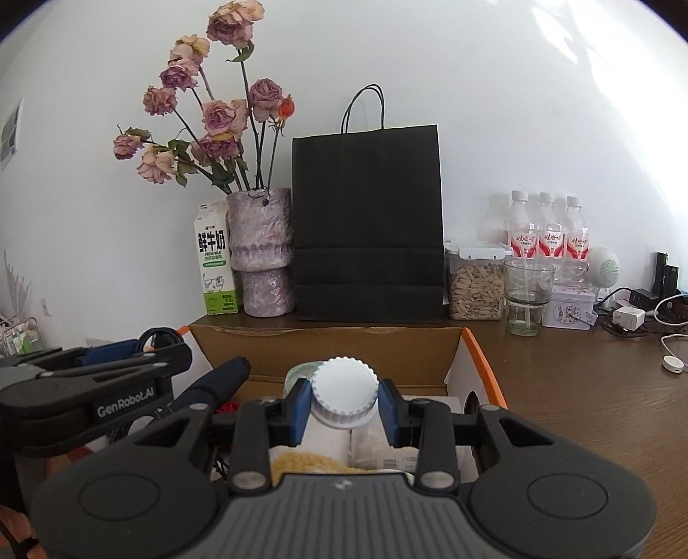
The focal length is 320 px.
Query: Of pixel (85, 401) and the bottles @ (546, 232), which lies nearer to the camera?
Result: pixel (85, 401)
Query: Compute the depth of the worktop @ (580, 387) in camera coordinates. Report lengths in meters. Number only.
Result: 0.295
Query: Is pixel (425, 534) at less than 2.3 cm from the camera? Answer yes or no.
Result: No.
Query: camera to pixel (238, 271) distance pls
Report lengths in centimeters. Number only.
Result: 57.9
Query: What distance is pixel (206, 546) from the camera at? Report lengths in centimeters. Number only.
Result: 3.6
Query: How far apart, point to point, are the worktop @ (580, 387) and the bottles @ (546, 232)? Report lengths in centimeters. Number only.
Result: 32.6
